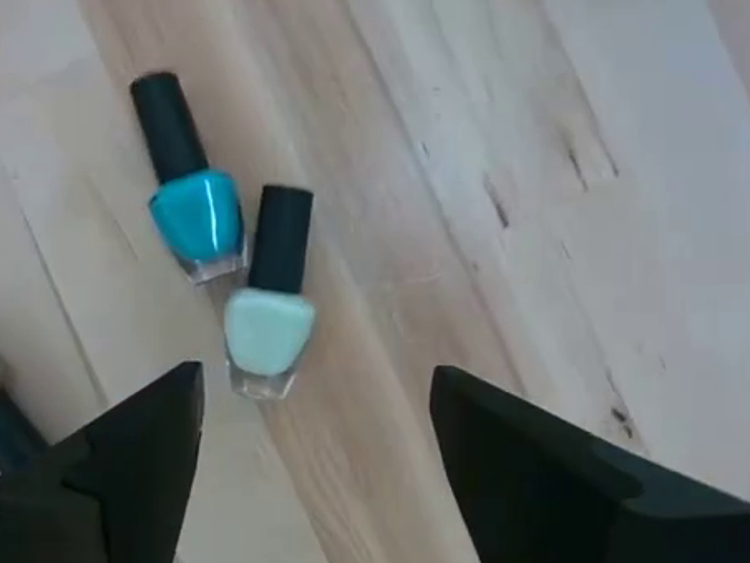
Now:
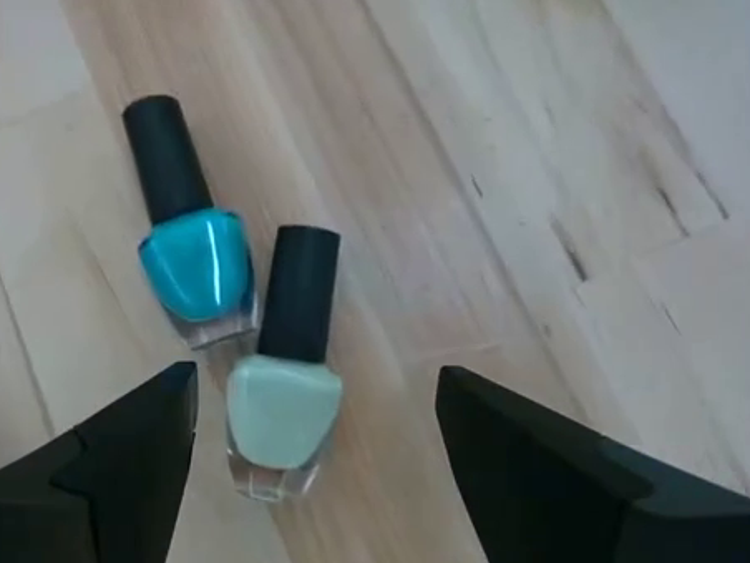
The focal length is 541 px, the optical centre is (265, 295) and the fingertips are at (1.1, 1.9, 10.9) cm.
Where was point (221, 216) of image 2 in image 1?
[217, 176]
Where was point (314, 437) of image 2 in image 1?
[293, 351]
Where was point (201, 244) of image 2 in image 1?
[201, 200]
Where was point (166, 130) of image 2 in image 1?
[168, 104]
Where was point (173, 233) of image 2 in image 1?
[177, 191]
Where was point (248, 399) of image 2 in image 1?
[241, 323]
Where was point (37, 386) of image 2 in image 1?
[67, 316]
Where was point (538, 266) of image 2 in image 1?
[470, 216]
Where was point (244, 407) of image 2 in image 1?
[238, 329]
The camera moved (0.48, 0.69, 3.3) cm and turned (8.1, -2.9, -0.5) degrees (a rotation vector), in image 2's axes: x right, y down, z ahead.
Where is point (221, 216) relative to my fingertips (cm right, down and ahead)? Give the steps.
Same point in image 1: (217, 176)
Lens distortion: small
With the camera's turn undone = (217, 176) rotated by (-8.1, 2.9, 0.5) degrees = (246, 254)
Disparity in y = 254 - 216 = 38 px
Pixels from centre = 254 - 295 = -41 px
Depth = (focal length * move down - pixels from centre * move ahead) / disparity = (541 * 0.69 - (-41) * 3.3) / 38 = (373.29 - (-135.3)) / 38 = 508.59 / 38 = 13.4 cm
Right of the camera = (x - centre x) * depth / focal length = (221 - 265) * 13.4 / 541 = -1.1 cm
Down from the camera = (y - centre y) * depth / focal length = (216 - 295) * 13.4 / 541 = -2.0 cm
From the fingertips = (right, down, depth) - fingertips = (-1.1, -2.0, 13.4) - (1.1, 1.9, 10.9) = (-2.2, -3.9, 2.5) cm
Between the fingers? no
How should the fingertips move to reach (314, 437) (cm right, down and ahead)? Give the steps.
Same point in image 1: (293, 351)
Lens distortion: small
With the camera's turn undone = (293, 351) rotated by (-8.1, 2.9, 0.5) degrees = (321, 431)
Disparity in x = 321 - 314 = 7 px, too small to triangulate
Depth by eye ~ 12.3 cm
Right of the camera = (x - centre x) * depth / focal length = (314 - 265) * 12.3 / 541 = 1.1 cm
Down from the camera = (y - centre y) * depth / focal length = (437 - 295) * 12.3 / 541 = 3.2 cm
From the fingertips = (right, down, depth) - fingertips = (1.1, 3.2, 12.3) - (1.1, 1.9, 10.9) = (0.0, 1.3, 1.4) cm
Between the fingers? maybe
